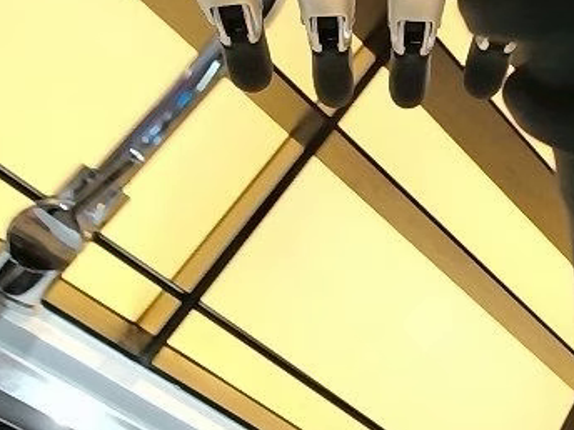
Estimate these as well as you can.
Checking: how far is the spot at pixel (531, 122) from my camera right now? [millimetres] Format: JSON
Answer:
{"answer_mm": 65}
Could you estimate how far the spot at pixel (322, 0) is from the camera? [millimetres] Format: JSON
Answer:
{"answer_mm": 161}
For my depth test, please say which of the spot at pixel (329, 70) and the spot at pixel (554, 12) is the farther object. Format: JSON
Answer:
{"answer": "spot at pixel (329, 70)"}
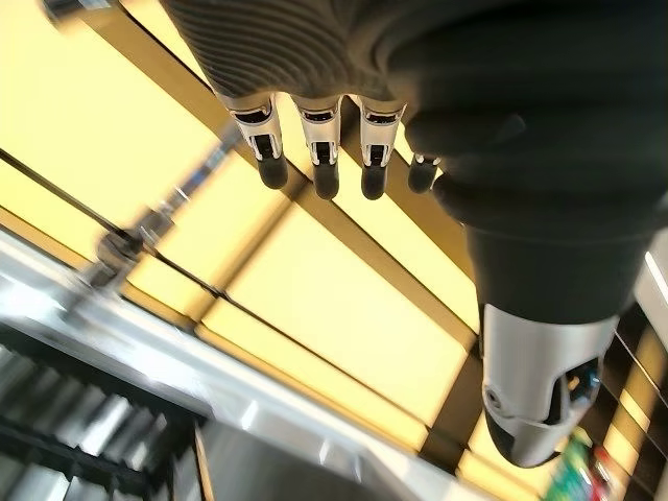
Checking: how far is the spot at pixel (189, 16) from my camera right now? [millimetres] Format: JSON
Answer:
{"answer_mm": 66}
Could you estimate how far the spot at pixel (215, 39) is from the camera? [millimetres] Format: JSON
Answer:
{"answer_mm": 70}
For my depth test, please say which of the spot at pixel (503, 446) and the spot at pixel (559, 291) is the farther object. Format: JSON
Answer:
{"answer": "spot at pixel (503, 446)"}
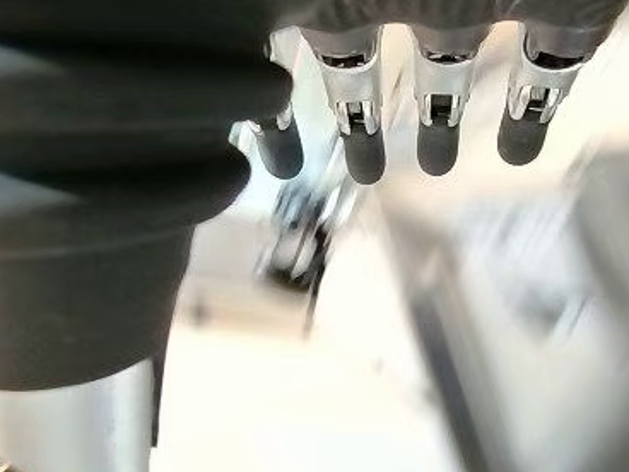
Checking: how far is the spot at pixel (605, 31) from my camera right now? [millimetres] Format: JSON
Answer:
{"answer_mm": 93}
Could you estimate how far the spot at pixel (77, 336) is from the camera? [millimetres] Format: JSON
Answer:
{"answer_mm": 64}
